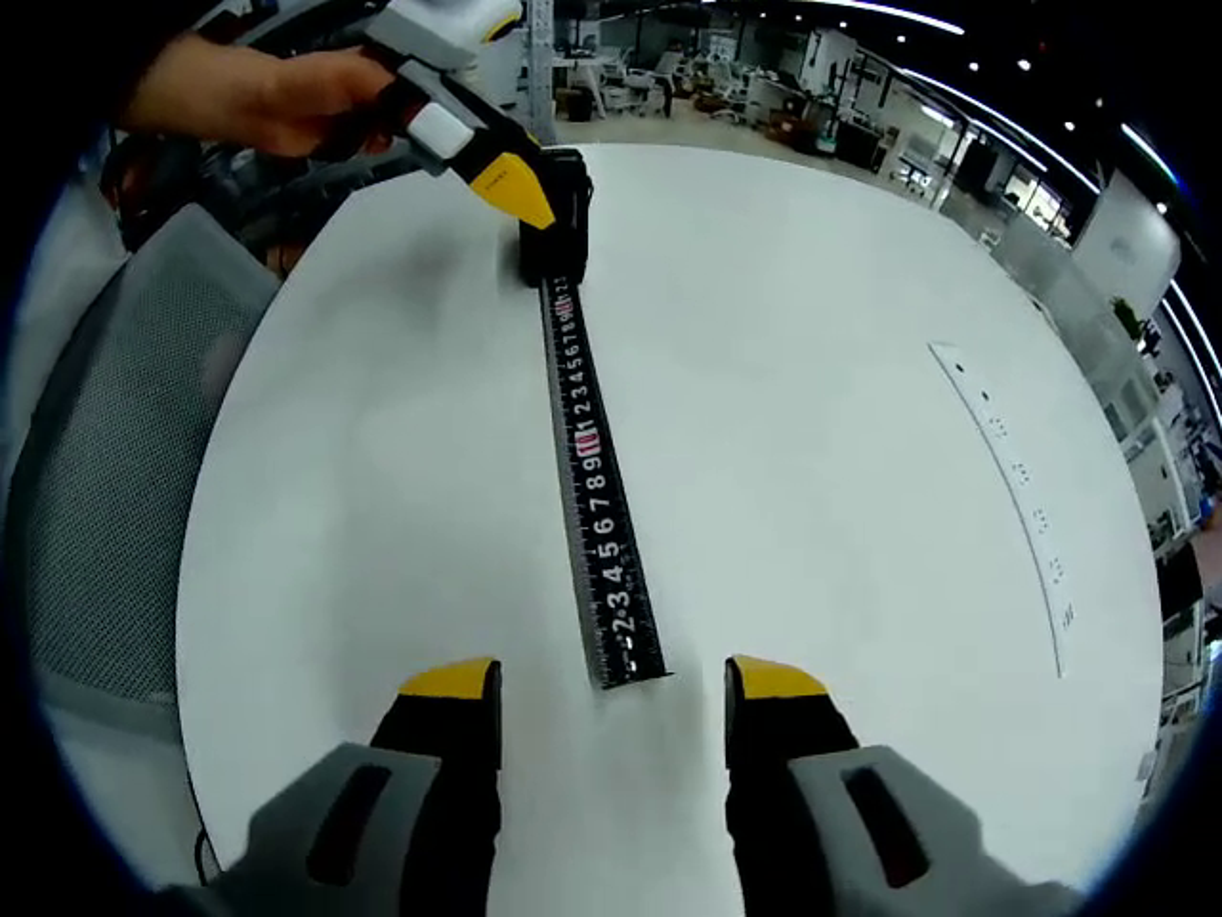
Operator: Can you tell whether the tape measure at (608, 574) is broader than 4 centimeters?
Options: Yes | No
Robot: No
